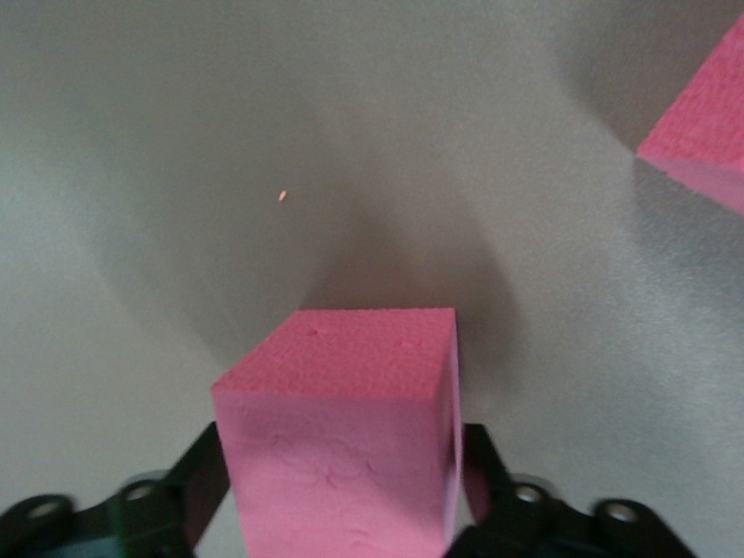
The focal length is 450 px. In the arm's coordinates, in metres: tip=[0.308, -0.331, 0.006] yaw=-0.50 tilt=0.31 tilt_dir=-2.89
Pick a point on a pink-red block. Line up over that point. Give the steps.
Pink-red block: at (340, 413)
Going straight down, the gripper lands at: (347, 454)
Gap right in the picture ≈ 0.012 m
Gap up in the picture ≈ 0.047 m
Picture right, in the arm's axes = (cos(yaw), sin(yaw)) = (cos(-0.50), sin(-0.50)) = (0.878, -0.479)
Picture up, in the arm's axes = (-sin(yaw), cos(yaw)) = (0.479, 0.878)
Move = gap right · picture right + gap up · picture up = 0.012 · (0.878, -0.479) + 0.047 · (0.479, 0.878) = (0.033, 0.036) m
New position = tip + move = (0.308, -0.331) + (0.033, 0.036) = (0.341, -0.295) m
Length of the move = √(0.033² + 0.036²) = 0.049 m
Lined up before the move (within 0.02 m)? 0.049 ≥ 0.02, so no
